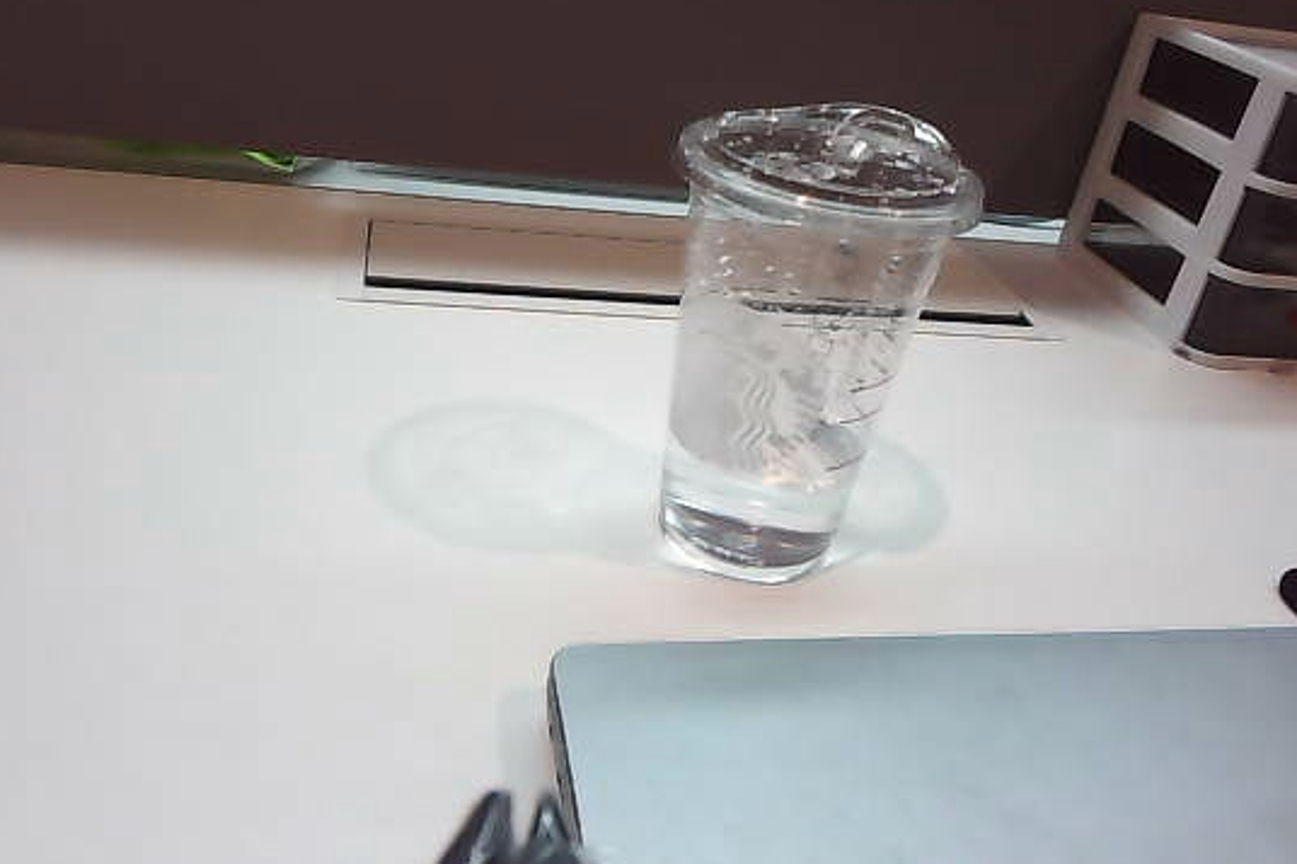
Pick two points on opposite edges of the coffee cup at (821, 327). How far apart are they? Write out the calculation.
Real size: about 16.2 cm
Opposite edges: (807, 572), (835, 104)
Apparent size = sqrt((835 - 807)^2 + (572 - 104)^2) = 469 px
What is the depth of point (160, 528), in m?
0.365
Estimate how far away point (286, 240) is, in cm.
58.4
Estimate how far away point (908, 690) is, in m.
0.318
